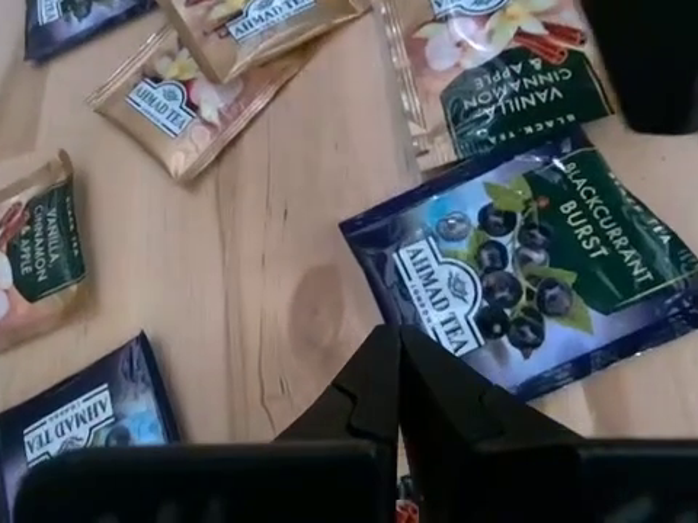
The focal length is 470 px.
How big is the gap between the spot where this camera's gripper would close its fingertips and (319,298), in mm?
36

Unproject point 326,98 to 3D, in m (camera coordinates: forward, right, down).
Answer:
(0.160, -0.008, -0.056)

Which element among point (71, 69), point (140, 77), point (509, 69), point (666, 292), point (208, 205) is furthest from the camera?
point (71, 69)

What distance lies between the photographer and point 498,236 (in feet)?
0.407

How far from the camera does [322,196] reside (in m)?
0.148

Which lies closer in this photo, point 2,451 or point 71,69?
point 2,451

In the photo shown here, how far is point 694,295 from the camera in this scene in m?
0.107

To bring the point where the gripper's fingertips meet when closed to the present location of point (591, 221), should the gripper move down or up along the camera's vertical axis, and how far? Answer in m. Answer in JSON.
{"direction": "up", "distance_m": 0.029}

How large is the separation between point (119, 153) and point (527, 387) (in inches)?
6.40

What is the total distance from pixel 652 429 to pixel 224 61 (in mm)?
168

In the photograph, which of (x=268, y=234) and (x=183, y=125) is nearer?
(x=268, y=234)

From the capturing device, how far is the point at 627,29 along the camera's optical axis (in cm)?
7.3

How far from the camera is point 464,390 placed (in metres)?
0.072

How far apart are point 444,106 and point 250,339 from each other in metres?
0.090

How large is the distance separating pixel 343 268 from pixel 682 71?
91mm

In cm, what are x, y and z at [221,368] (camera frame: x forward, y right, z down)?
(13.8, -3.7, 3.1)

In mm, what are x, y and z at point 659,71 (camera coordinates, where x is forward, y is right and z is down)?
(72, 49, -30)

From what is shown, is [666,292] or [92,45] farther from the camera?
[92,45]

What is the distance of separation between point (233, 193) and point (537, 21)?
110mm

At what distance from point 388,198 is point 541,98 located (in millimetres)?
52

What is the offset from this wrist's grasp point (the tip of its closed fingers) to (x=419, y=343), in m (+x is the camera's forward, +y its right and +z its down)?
(-0.016, 0.001, -0.002)

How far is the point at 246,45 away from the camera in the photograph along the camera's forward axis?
0.549 feet

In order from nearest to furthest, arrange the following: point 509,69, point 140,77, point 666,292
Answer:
point 666,292
point 509,69
point 140,77

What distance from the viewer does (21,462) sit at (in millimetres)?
142

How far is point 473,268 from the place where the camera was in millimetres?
123

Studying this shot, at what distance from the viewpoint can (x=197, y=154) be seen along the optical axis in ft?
0.543

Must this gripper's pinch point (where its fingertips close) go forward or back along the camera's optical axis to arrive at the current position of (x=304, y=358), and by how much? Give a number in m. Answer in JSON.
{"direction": "forward", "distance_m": 0.023}
